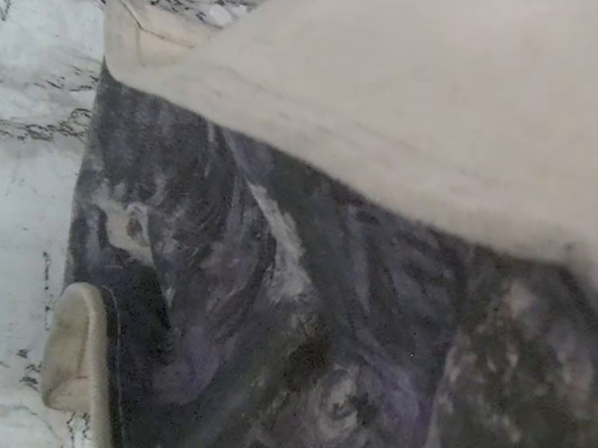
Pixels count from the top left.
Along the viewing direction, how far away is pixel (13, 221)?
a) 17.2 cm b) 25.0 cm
b
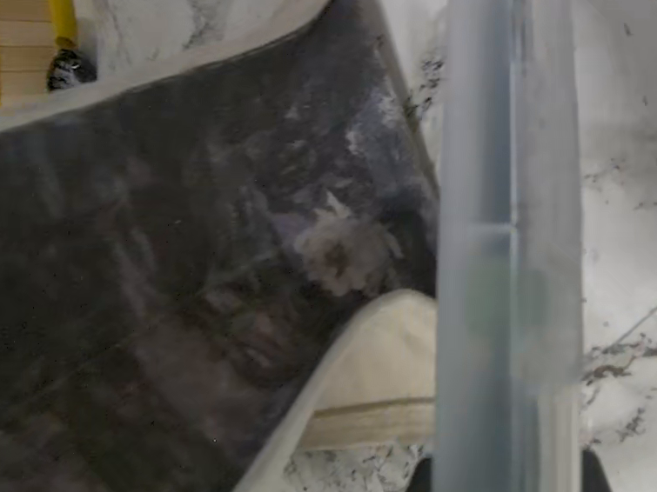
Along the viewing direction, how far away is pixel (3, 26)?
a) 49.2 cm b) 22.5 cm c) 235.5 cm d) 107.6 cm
a
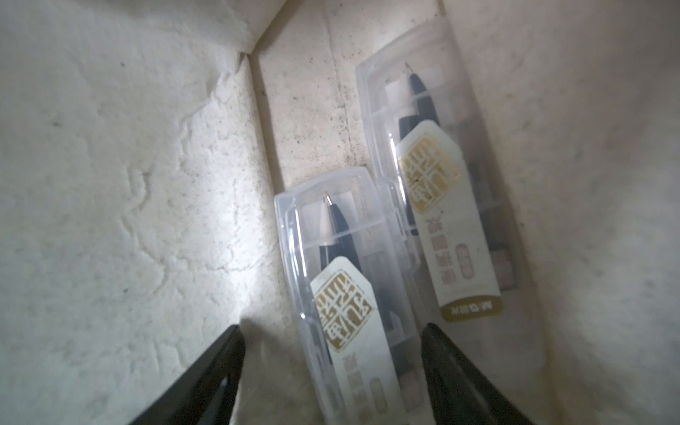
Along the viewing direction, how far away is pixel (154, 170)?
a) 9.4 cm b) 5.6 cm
a
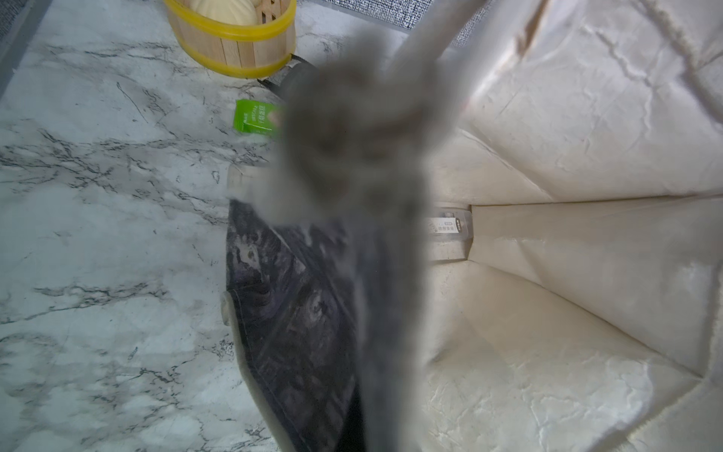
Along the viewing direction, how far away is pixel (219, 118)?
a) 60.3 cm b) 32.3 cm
b
